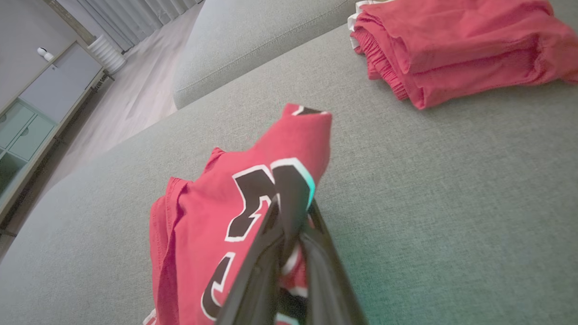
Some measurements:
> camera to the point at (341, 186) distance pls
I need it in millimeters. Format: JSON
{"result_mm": 191}
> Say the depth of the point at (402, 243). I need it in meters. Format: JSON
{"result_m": 0.152}
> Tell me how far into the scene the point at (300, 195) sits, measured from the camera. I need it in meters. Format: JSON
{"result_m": 0.078}
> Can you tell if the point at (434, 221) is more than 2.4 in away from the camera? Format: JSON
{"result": true}
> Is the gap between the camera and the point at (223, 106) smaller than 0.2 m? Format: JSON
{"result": false}
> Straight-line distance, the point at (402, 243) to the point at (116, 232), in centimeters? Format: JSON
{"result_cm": 32.1}
